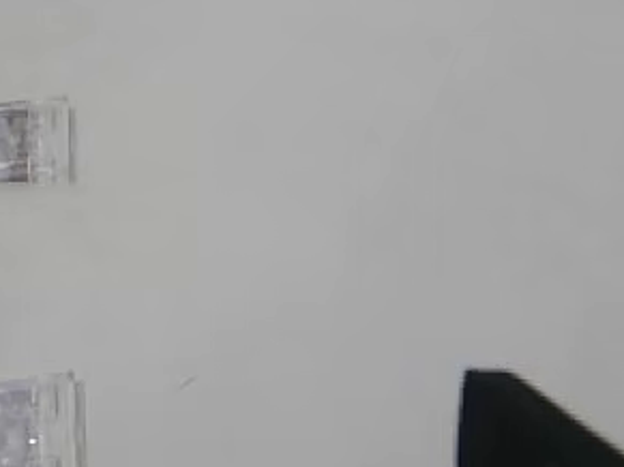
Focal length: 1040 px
Q1. Which one is closer up, the spot at pixel (x=586, y=275) or the spot at pixel (x=151, y=397)?
(a) the spot at pixel (x=151, y=397)
(b) the spot at pixel (x=586, y=275)
A1. (a) the spot at pixel (x=151, y=397)

Q2. Which one is closer up, the spot at pixel (x=71, y=298) or the spot at pixel (x=221, y=136)?
(a) the spot at pixel (x=71, y=298)
(b) the spot at pixel (x=221, y=136)
A2. (a) the spot at pixel (x=71, y=298)

Q3. Which one is closer up, the spot at pixel (x=292, y=121) or the spot at pixel (x=412, y=459)?
(a) the spot at pixel (x=412, y=459)
(b) the spot at pixel (x=292, y=121)
A3. (a) the spot at pixel (x=412, y=459)

Q4. Depth estimate for the spot at pixel (x=279, y=219), please.
(a) 36 cm
(b) 21 cm
(c) 63 cm
(d) 109 cm
A4. (a) 36 cm

